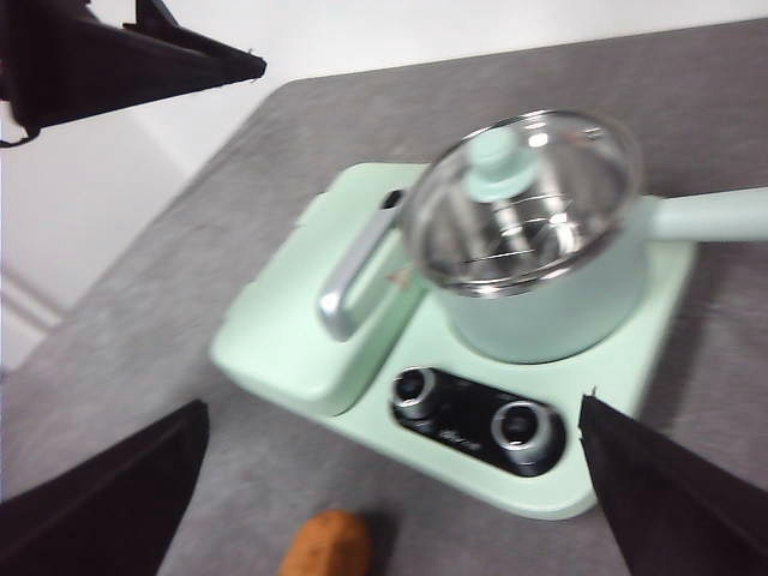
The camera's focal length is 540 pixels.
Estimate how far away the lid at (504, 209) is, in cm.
33.8
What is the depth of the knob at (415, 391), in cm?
37.4
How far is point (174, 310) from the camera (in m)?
0.72
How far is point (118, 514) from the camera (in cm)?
8.9
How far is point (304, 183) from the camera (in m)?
0.78
